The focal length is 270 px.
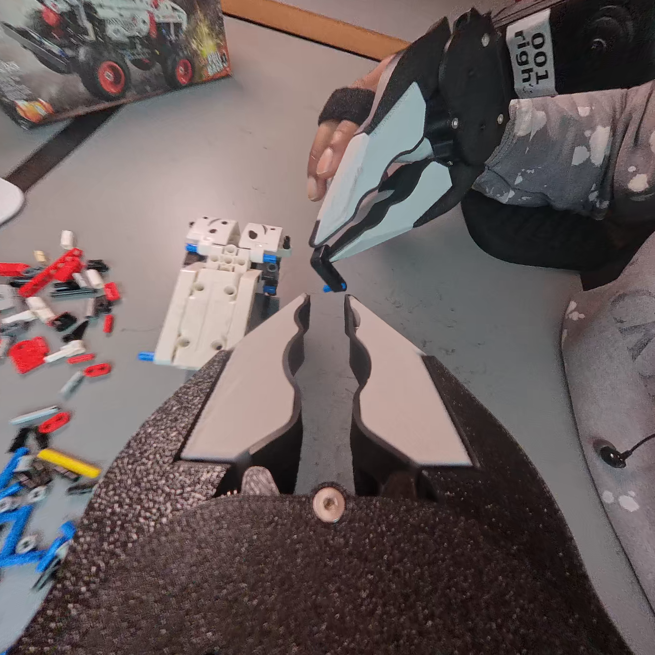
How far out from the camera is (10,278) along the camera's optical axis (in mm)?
218

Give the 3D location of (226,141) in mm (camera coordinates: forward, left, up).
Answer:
(337, 124, 228)

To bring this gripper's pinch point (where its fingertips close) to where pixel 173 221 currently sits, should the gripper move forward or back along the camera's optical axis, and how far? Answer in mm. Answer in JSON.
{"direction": "forward", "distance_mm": 122}

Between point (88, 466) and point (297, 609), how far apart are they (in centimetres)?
21.1

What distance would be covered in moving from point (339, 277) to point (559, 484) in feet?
0.775

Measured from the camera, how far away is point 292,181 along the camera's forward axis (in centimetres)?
32.3

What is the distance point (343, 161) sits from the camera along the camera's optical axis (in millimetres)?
155

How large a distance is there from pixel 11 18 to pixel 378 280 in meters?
0.401

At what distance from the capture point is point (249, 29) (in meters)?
0.467

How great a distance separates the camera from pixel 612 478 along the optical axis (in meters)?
0.208

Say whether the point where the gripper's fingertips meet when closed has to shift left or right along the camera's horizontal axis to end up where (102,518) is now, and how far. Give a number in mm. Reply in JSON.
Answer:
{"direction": "left", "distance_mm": 43}

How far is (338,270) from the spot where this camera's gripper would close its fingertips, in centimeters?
13.3

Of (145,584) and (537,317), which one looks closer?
(145,584)

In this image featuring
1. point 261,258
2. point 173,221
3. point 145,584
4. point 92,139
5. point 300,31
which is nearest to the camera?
point 145,584

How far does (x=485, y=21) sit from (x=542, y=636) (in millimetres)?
249

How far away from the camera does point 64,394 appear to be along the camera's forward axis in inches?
7.71

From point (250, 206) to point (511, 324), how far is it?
29.9 cm

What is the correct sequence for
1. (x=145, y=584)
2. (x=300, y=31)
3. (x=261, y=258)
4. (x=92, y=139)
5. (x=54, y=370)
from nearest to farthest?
(x=145, y=584), (x=261, y=258), (x=54, y=370), (x=92, y=139), (x=300, y=31)

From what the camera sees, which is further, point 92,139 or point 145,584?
point 92,139

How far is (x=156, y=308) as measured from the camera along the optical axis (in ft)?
0.765

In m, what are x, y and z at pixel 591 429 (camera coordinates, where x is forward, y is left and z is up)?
(0.224, -0.215, -0.083)

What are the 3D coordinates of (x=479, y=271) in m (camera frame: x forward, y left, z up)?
(0.302, -0.167, 0.062)

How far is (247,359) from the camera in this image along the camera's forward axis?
0.303ft

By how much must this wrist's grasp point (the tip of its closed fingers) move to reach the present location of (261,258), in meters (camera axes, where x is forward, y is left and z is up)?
(0.023, 0.042, 0.030)

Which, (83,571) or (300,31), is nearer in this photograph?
(83,571)

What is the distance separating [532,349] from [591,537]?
5.85 inches

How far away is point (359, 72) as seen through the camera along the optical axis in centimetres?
45.7
